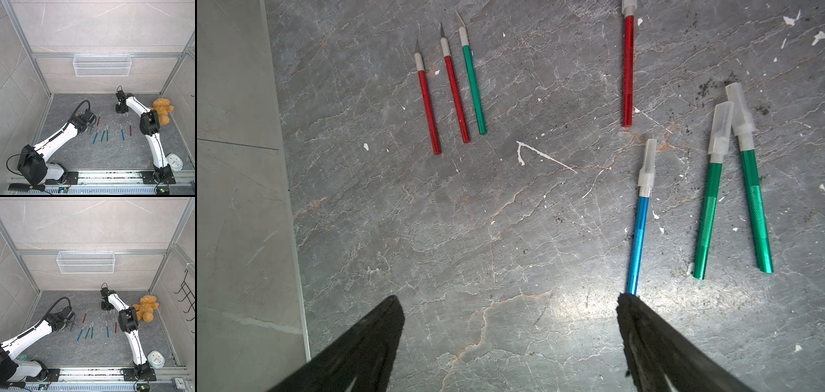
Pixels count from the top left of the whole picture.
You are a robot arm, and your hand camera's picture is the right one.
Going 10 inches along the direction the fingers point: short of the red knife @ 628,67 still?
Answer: No.
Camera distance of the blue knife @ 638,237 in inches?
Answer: 7.8 inches.
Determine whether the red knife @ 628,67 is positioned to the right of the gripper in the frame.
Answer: Yes.
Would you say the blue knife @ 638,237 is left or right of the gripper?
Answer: Right.
